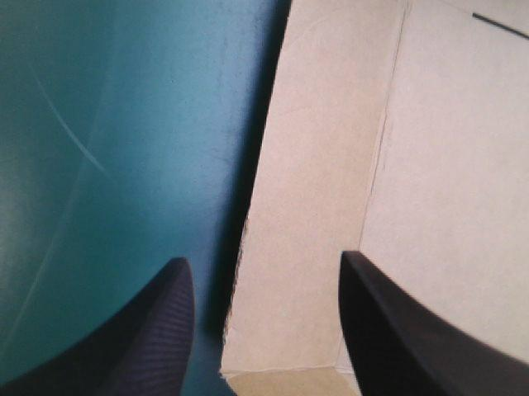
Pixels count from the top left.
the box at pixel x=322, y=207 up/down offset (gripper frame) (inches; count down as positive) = 2.1
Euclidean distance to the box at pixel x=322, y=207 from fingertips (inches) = 7.1
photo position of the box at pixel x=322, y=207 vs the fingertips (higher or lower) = higher
